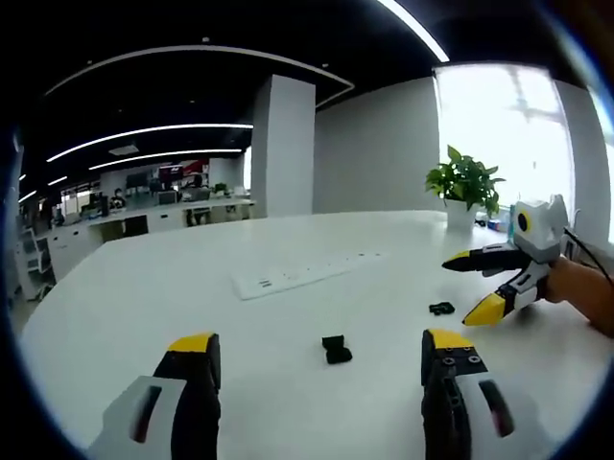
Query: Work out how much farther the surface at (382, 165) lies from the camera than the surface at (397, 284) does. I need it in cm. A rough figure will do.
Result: 224 centimetres
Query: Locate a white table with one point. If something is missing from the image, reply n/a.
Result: (144, 287)
